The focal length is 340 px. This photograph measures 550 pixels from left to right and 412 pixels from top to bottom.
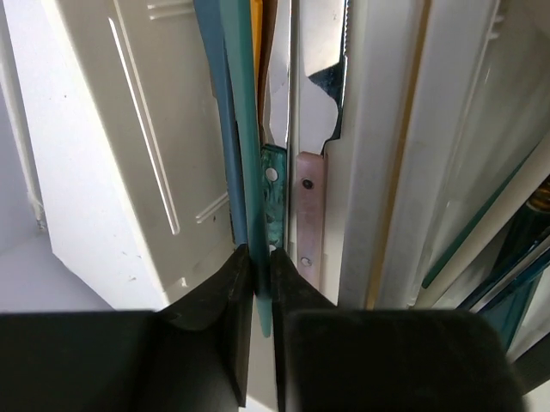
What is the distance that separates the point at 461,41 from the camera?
1.82 inches

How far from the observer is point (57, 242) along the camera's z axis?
40.3 centimetres

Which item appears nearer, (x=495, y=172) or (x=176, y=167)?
(x=495, y=172)

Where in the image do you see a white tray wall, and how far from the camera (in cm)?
(129,154), 11.7 cm

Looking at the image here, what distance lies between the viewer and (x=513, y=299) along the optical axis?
0.115m

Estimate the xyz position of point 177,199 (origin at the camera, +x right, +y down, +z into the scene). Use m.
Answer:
(-0.043, -0.005, 0.144)

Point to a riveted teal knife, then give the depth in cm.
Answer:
(273, 192), 15.2 cm

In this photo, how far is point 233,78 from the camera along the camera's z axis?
0.114 m

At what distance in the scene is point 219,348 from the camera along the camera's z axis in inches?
2.61

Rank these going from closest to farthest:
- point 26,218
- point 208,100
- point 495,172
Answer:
point 495,172 → point 208,100 → point 26,218

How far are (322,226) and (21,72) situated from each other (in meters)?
0.241

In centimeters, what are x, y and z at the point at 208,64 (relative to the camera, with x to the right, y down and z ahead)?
(-2.8, -5.9, 13.4)

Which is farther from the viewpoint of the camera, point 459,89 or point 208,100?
point 208,100

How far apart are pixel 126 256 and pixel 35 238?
250 millimetres

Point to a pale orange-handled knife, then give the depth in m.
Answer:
(309,202), 0.147 m

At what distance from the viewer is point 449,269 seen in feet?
0.400

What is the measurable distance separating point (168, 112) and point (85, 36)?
0.036 metres

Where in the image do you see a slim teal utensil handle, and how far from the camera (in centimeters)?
(245, 129), 11.9 centimeters

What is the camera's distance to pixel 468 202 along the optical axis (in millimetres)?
110

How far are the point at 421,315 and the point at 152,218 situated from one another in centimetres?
12.1

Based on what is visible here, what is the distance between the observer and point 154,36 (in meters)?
0.111
